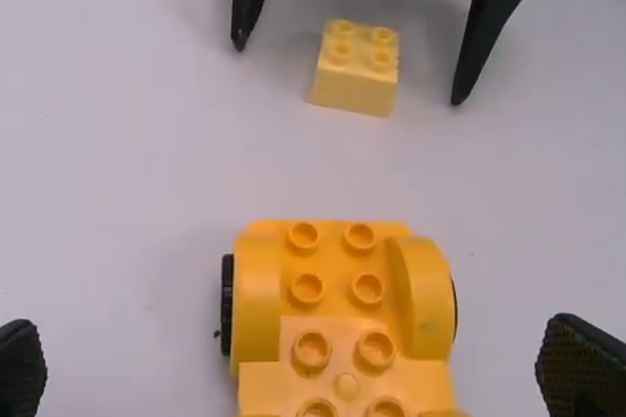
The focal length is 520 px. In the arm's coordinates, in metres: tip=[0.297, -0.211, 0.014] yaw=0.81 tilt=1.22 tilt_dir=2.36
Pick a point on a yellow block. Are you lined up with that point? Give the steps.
Yellow block: pixel (342, 337)
Going straight down, the gripper lands at: (286, 404)
Offset right in the picture ≈ 0.014 m
Offset up in the picture ≈ 0.017 m
Picture right, in the arm's axes = (cos(yaw), sin(yaw)) = (cos(0.81), sin(0.81)) = (0.689, 0.724)
Picture up, in the arm's axes = (-sin(yaw), cos(yaw)) = (-0.724, 0.689)
Move = offset right × picture right + offset up × picture up = 0.014 × (0.689, 0.724) + 0.017 × (-0.724, 0.689) = (-0.003, 0.022) m
Target = tip + move = (0.297, -0.211) + (-0.003, 0.022) = (0.294, -0.189) m
Distance to move = √((-0.003)² + 0.022²) = 0.022 m
Lined up (within 0.02 m)? 0.022 ≥ 0.02, so no
